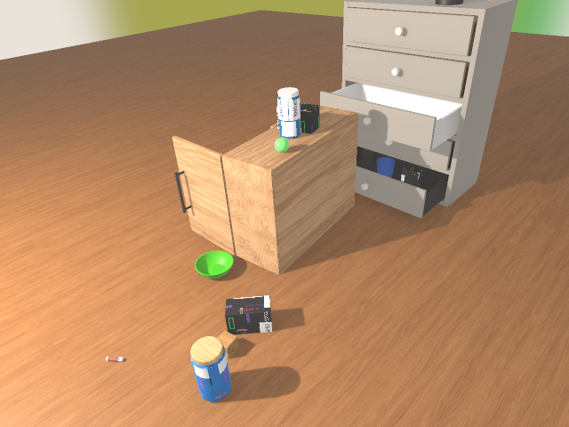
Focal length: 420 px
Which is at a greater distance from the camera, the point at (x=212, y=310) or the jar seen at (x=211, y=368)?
The point at (x=212, y=310)
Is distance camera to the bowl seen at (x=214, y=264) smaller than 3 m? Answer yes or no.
Yes
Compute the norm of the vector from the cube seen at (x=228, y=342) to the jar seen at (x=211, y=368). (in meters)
0.16 m
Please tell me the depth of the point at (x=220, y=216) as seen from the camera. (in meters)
1.38 m
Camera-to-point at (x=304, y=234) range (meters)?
1.40 m
